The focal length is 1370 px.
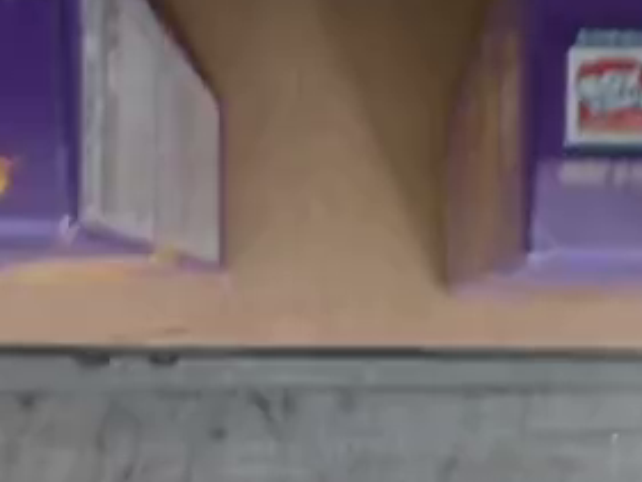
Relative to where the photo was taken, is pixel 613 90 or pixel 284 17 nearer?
pixel 613 90

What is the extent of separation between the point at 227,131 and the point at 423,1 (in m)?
0.07

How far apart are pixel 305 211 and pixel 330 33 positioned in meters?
0.05

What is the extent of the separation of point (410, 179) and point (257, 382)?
0.340 ft

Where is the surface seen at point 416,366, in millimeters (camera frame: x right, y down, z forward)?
(31, 41, 445)

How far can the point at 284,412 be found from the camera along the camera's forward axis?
1.461 ft

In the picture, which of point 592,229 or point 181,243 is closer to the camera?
point 592,229

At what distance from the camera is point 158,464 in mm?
446

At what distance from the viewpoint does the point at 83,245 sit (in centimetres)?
20.5

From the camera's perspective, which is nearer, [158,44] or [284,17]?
[158,44]

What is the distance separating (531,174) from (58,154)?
0.06 metres

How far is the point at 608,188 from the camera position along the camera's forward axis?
0.18m

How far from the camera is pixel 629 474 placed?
0.44 m

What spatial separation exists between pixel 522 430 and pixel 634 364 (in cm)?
4.2

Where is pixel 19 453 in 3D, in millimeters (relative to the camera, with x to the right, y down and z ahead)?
(-98, 69, 447)

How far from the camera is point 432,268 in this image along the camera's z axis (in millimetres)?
377

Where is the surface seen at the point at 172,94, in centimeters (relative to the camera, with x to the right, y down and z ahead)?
(-2.9, -2.9, 27.3)

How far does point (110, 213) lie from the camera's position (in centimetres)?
20.5

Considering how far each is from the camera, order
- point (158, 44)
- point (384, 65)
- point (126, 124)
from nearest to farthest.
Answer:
point (126, 124) < point (158, 44) < point (384, 65)

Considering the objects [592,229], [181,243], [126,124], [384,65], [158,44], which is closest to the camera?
[592,229]

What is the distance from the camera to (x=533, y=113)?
0.18 meters

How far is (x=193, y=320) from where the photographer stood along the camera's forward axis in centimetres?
38.0

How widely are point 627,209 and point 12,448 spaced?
0.31 metres
